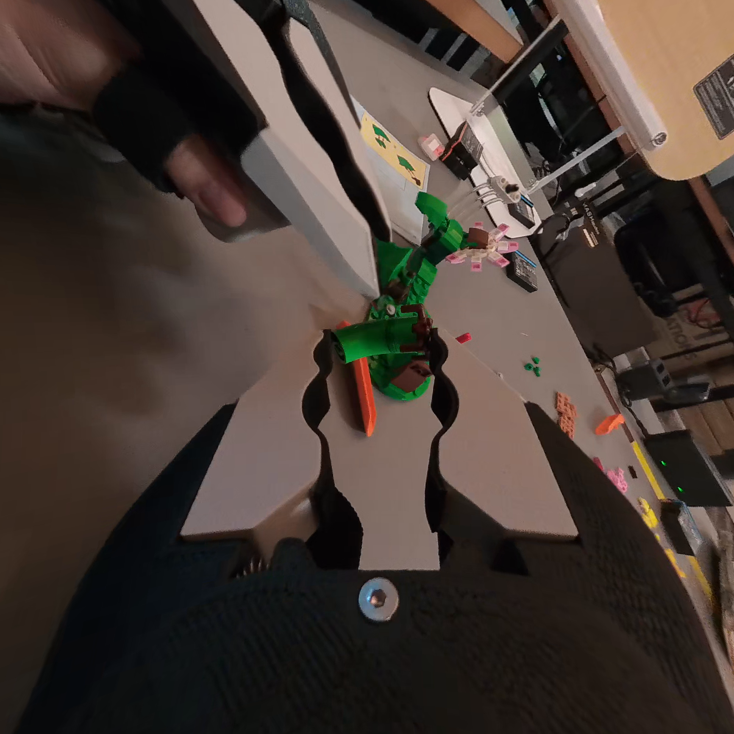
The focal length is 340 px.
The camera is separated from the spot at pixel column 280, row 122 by 0.100 metres.
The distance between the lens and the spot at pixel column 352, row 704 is 0.042 metres.
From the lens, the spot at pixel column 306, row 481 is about 0.073 metres away.
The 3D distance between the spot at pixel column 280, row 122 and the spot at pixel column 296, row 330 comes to 0.119 metres.
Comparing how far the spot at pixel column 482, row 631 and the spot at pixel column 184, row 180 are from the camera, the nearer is the spot at pixel column 482, row 631.
